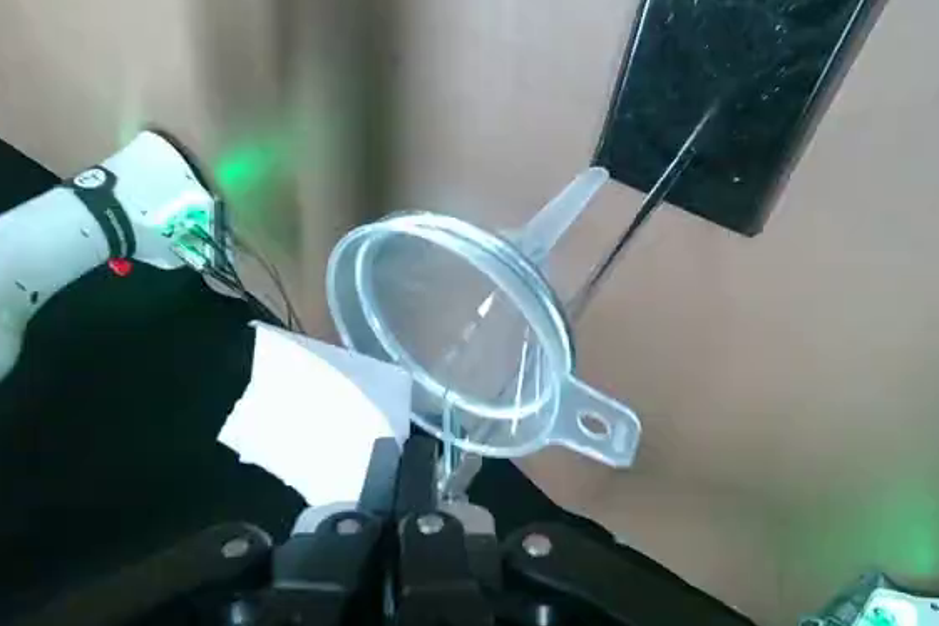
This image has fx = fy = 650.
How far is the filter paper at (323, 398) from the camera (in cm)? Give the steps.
Actual span: about 4.0 cm
Endpoints: (296, 489), (339, 347)
Span in pixels = sqrt((339 - 296)^2 + (489 - 347)^2) = 148 px
Depth = focal length * actual span / span in pixels = 650 * 4.0 / 148 = 17.6 cm
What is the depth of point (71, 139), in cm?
108.5
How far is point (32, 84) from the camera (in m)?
1.05
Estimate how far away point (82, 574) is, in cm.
75.2
